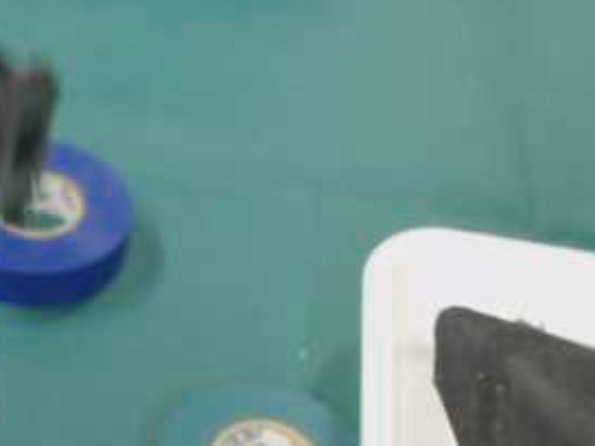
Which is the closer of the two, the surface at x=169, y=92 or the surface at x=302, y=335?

surface at x=302, y=335

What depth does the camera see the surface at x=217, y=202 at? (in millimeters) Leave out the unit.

558

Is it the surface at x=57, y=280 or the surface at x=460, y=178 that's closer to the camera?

surface at x=57, y=280

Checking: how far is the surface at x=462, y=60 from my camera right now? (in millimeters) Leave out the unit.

663

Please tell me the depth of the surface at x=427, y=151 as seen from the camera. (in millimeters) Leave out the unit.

607

